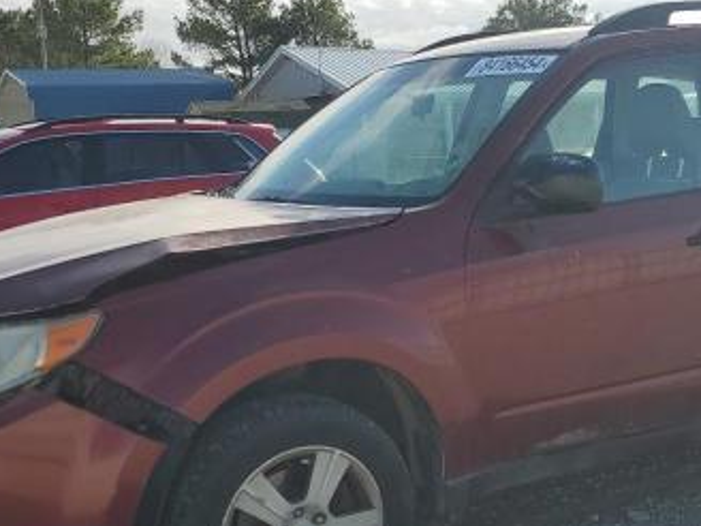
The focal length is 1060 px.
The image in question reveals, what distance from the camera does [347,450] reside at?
3.08 m

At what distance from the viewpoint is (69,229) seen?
146 inches

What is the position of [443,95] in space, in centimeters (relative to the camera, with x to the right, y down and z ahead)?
(34, -61, 394)

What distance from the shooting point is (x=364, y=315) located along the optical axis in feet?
10.2

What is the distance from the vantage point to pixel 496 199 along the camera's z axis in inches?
133

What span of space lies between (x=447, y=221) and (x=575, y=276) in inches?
19.4

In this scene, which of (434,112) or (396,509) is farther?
(434,112)

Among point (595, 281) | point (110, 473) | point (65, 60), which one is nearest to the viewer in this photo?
point (110, 473)

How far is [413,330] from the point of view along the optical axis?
3182 millimetres

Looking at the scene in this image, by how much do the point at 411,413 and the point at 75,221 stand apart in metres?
1.49

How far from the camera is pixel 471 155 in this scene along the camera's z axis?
137 inches

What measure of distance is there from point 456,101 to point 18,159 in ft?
18.5

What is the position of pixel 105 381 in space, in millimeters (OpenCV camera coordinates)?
(-640, 313, 2817)

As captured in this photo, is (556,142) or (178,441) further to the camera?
(556,142)

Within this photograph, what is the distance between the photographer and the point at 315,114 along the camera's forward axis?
4744 mm

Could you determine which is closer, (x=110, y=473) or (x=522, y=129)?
(x=110, y=473)

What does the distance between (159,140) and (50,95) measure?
1710 inches

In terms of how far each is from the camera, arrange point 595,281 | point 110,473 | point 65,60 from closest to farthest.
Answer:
1. point 110,473
2. point 595,281
3. point 65,60

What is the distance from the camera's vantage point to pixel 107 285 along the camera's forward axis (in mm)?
2916

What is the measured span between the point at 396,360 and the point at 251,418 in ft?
1.57

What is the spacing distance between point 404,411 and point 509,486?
1.55 ft

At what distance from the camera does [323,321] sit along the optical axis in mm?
3041

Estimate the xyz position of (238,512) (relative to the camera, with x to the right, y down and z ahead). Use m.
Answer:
(-0.32, 0.71, 2.98)
